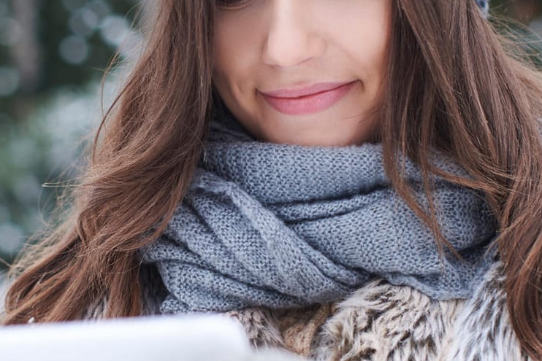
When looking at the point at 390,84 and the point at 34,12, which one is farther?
the point at 34,12

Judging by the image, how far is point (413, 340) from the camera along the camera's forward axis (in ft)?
4.91

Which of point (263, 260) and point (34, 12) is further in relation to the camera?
point (34, 12)

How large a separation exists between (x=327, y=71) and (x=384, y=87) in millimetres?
108

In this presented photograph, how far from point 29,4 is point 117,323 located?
344 inches

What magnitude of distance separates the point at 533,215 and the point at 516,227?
0.03m

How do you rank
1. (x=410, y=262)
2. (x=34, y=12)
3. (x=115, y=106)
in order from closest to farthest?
(x=410, y=262)
(x=115, y=106)
(x=34, y=12)

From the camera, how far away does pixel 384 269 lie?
5.12 ft

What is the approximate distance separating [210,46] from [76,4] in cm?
782

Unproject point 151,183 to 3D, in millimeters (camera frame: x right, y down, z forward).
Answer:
(-224, 5, 1737)

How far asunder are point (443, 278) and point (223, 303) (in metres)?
0.37

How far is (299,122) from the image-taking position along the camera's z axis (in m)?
1.67

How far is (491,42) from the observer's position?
171cm

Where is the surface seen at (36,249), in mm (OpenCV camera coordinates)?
(-531, 157, 2078)

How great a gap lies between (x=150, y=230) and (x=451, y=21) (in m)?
0.65

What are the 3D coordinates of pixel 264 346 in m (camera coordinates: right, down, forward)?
(-0.01, 0.28, 1.57)

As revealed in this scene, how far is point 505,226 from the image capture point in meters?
1.52

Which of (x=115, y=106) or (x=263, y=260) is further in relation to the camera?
(x=115, y=106)

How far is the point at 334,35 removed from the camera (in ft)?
5.15

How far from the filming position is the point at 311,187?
1627 mm

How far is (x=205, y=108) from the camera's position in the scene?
1.72 m

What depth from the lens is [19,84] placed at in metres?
8.19

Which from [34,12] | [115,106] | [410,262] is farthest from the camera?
[34,12]
